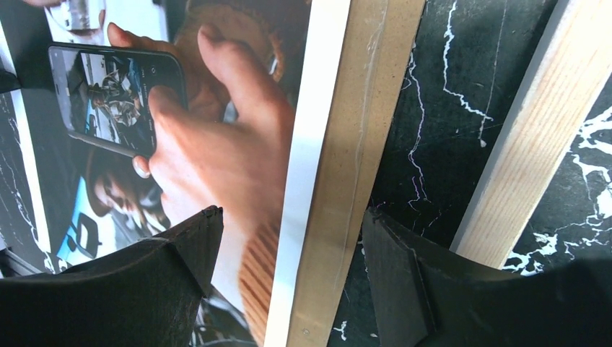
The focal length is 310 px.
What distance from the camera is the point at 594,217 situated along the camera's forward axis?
0.11 meters

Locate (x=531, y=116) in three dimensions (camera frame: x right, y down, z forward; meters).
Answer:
(0.074, -0.020, 0.102)

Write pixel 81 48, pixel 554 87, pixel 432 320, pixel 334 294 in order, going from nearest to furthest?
pixel 432 320
pixel 554 87
pixel 334 294
pixel 81 48

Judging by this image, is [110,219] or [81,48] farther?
[110,219]

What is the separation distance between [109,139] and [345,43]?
19.1cm

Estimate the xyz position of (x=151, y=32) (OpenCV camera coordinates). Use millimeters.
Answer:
(-87, -80, 173)

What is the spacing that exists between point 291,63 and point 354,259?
0.10 m

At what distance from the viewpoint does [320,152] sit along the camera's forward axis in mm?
147

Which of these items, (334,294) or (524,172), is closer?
(524,172)

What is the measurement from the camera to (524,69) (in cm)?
10.5

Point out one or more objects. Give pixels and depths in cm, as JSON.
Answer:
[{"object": "backing board", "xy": [361, 130], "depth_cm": 13.5}]

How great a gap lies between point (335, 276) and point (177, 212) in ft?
0.39

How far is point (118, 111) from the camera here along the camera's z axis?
211 mm

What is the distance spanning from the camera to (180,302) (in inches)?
3.87

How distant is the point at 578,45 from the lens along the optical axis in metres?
0.09

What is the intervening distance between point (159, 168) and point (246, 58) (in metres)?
0.11

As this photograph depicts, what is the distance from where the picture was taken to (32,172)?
1.009 ft

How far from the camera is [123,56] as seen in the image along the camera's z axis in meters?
0.19
